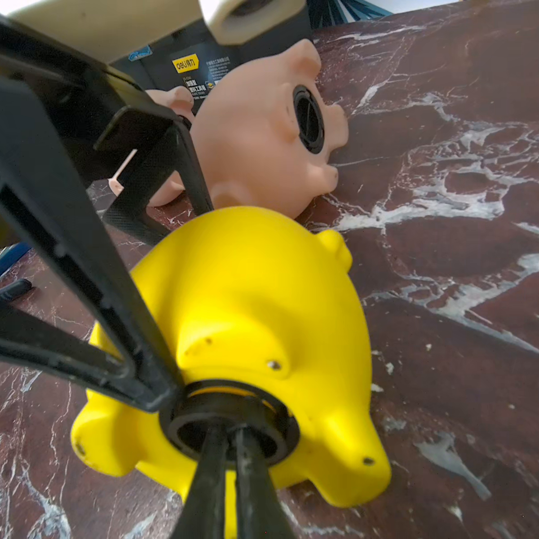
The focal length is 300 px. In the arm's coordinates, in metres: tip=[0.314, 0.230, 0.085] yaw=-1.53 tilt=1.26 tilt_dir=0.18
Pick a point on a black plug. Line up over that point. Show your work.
Black plug: pixel (276, 416)
Going straight down, the gripper lands at: (230, 438)
Offset right in the image ~ 0.016 m
Offset up in the image ~ 0.002 m
Image right, in the arm's axes = (cos(yaw), sin(yaw)) = (cos(-1.53), sin(-1.53)) = (0.041, -0.999)
Image up, in the arm's axes = (-sin(yaw), cos(yaw)) = (0.999, 0.041)
Move = offset right * image right + offset up * image up = 0.016 * (0.041, -0.999) + 0.002 * (0.999, 0.041) = (0.003, -0.016) m
Target = tip + move = (0.314, 0.230) + (0.003, -0.016) = (0.317, 0.214) m
Distance to move = sqrt(0.003**2 + (-0.016)**2) = 0.016 m
Lined up already (within 0.02 m)? 0.016 < 0.02, so yes
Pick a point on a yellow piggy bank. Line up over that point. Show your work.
Yellow piggy bank: pixel (249, 303)
Going straight down, the gripper lands at: (230, 438)
Offset right in the image ~ 0.020 m
Offset up in the image ~ 0.017 m
Image right, in the arm's axes = (cos(yaw), sin(yaw)) = (cos(-1.53), sin(-1.53)) = (0.041, -0.999)
Image up, in the arm's axes = (-sin(yaw), cos(yaw)) = (0.999, 0.041)
Move = offset right * image right + offset up * image up = 0.020 * (0.041, -0.999) + 0.017 * (0.999, 0.041) = (0.018, -0.019) m
Target = tip + move = (0.314, 0.230) + (0.018, -0.019) = (0.332, 0.211) m
Distance to move = sqrt(0.018**2 + (-0.019)**2) = 0.026 m
Lined up already (within 0.02 m)? 0.026 >= 0.02, so no
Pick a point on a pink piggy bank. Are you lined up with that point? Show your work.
Pink piggy bank: pixel (253, 139)
Going straight down, the gripper lands at: (230, 438)
Offset right in the image ~ 0.019 m
Offset up in the image ~ 0.149 m
Image right, in the arm's axes = (cos(yaw), sin(yaw)) = (cos(-1.53), sin(-1.53)) = (0.041, -0.999)
Image up, in the arm's axes = (-sin(yaw), cos(yaw)) = (0.999, 0.041)
Move = offset right * image right + offset up * image up = 0.019 * (0.041, -0.999) + 0.149 * (0.999, 0.041) = (0.150, -0.013) m
Target = tip + move = (0.314, 0.230) + (0.150, -0.013) = (0.464, 0.217) m
Distance to move = sqrt(0.150**2 + (-0.013)**2) = 0.151 m
Lined up (within 0.02 m)? 0.151 >= 0.02, so no
